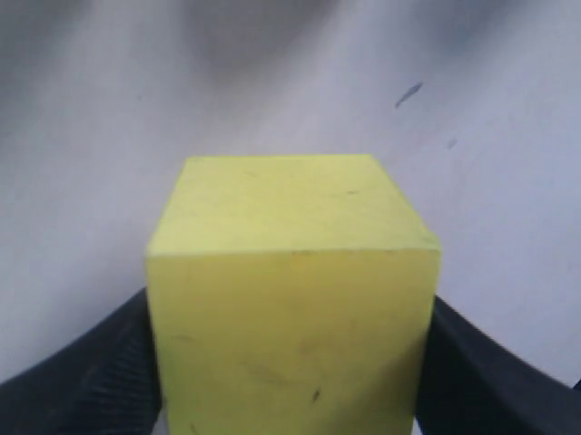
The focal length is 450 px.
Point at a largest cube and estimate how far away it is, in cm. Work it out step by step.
Pixel: (293, 266)
Opposite edges: (149, 295), (433, 295)
Size in the image = 433 − 149 = 284 px
True size ≈ 5.5 cm
Depth = focal length × true size / size in the image = 450 × 5.5 / 284 = 8.7 cm
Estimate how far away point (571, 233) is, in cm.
24.0
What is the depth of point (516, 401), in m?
0.07
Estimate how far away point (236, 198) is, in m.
0.10
